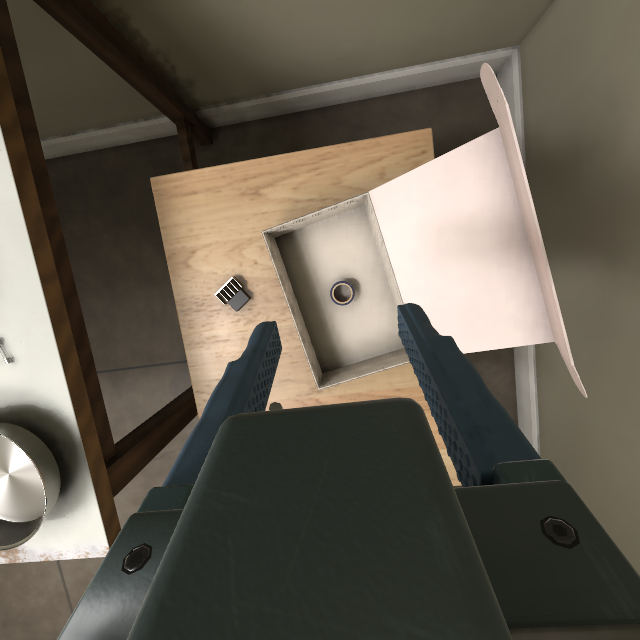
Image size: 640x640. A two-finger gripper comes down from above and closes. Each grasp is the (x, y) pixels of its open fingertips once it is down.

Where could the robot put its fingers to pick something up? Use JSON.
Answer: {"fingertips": [[221, 308], [249, 280]]}

